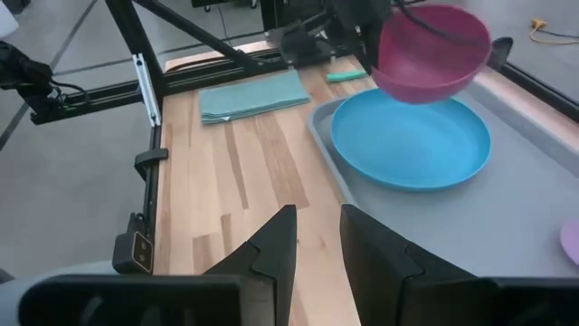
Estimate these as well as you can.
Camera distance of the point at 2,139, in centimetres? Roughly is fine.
214 centimetres
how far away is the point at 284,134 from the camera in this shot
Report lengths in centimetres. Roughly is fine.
56 centimetres
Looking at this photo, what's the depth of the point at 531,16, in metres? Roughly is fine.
2.74 metres
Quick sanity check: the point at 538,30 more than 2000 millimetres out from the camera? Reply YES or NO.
YES
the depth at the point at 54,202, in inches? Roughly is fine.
66 inches
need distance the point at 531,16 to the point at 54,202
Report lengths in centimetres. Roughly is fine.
410 centimetres
